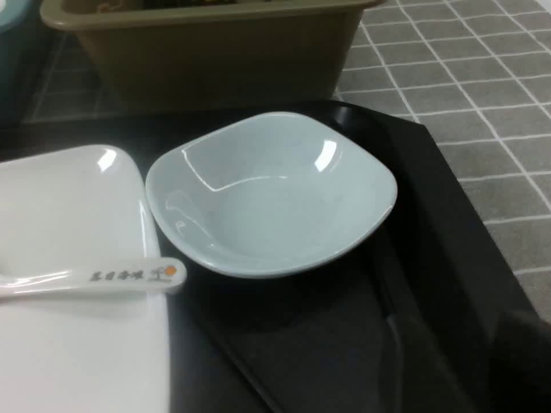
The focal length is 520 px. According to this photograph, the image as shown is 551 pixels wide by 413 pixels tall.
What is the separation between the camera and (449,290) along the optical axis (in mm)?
233

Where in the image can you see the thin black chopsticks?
[396,355]

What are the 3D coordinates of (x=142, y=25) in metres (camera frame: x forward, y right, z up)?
(0.306, -0.078, 0.106)

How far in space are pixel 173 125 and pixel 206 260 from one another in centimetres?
14.4

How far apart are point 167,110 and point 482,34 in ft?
0.914

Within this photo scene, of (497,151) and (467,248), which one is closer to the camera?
(467,248)

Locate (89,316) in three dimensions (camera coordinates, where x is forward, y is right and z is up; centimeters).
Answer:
(25.5, -9.1, -5.4)

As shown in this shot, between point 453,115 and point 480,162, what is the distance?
54 millimetres

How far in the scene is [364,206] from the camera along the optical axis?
0.286m

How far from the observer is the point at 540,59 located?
421mm

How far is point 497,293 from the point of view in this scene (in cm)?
22.1

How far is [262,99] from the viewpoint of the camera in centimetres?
38.2

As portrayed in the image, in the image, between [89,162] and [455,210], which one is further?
[89,162]

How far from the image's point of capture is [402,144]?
0.306 m

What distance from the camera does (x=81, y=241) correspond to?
29.3cm

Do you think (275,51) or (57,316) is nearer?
(57,316)

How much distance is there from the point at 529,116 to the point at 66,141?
1.052ft

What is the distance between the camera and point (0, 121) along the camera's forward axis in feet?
1.225
